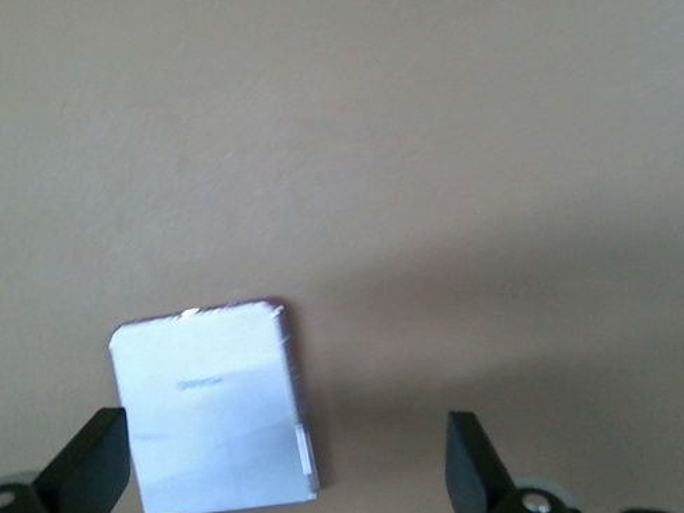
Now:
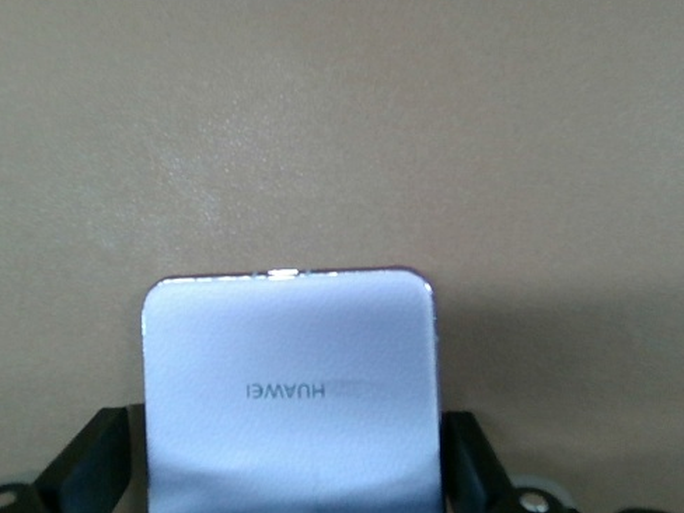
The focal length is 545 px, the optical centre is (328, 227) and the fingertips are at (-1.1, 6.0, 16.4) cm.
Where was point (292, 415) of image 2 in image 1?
[205, 397]
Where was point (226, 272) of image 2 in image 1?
[157, 315]
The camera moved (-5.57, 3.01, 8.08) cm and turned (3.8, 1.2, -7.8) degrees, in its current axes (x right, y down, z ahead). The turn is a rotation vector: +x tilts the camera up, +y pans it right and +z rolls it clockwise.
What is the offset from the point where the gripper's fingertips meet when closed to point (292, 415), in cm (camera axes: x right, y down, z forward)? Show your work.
In image 1: (205, 397)
Lens distortion: small
With the camera's turn undone = (205, 397) rotated by (-3.8, -1.2, 7.8) degrees = (165, 419)
Disparity in x = 165 - 292 = -127 px
Pixels from centre = 165 - 328 = -163 px
Depth = (focal length * move right - pixels from centre * move ahead) / disparity = (545 * (-5.57) - (-163) * 8.08) / (-127) = (-3035.65 - (-1317.04)) / (-127) = -1718.61 / (-127) = 13.5 cm
Right of the camera = (x - centre x) * depth / focal length = (292 - 328) * 13.5 / 545 = -0.9 cm
Down from the camera = (y - centre y) * depth / focal length = (415 - 227) * 13.5 / 545 = 4.7 cm
From the fingertips = (right, down, depth) - fingertips = (-0.9, 4.7, 13.5) - (-1.1, 6.0, 16.4) = (0.2, -1.3, -2.9) cm
Between the fingers? maybe
